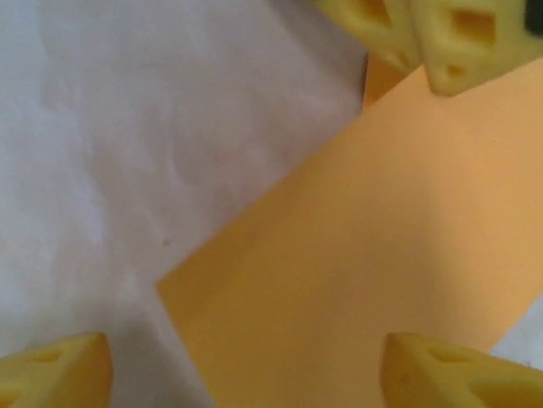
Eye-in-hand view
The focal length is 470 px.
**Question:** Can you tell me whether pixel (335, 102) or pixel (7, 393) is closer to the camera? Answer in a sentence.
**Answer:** I'd say pixel (7, 393).

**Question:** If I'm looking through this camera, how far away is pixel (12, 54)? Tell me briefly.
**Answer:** Roughly 10.4 centimeters from the viewpoint.

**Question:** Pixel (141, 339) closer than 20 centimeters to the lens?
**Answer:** yes

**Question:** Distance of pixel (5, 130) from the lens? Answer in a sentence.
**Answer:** It's about 10.2 centimeters away.

